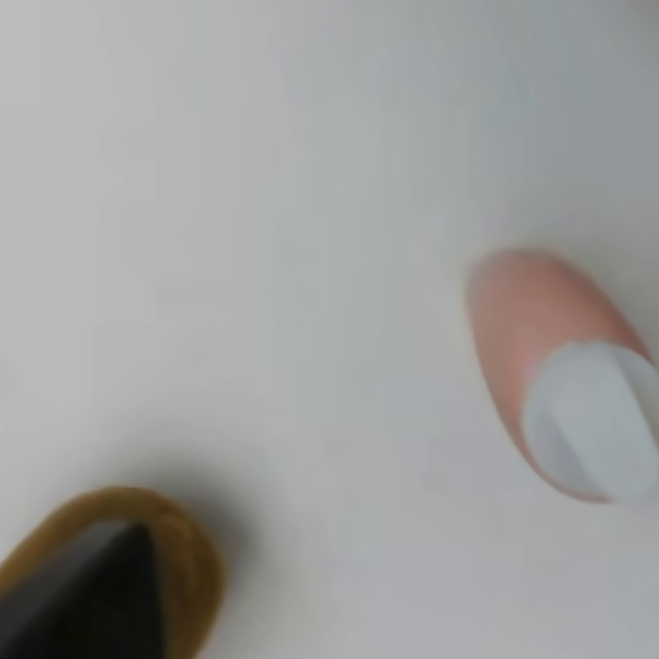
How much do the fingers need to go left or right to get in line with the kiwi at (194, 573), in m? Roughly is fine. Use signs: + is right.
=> -0.08
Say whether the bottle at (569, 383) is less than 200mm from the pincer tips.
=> yes
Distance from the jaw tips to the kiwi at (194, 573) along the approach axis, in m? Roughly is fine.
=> 0.12
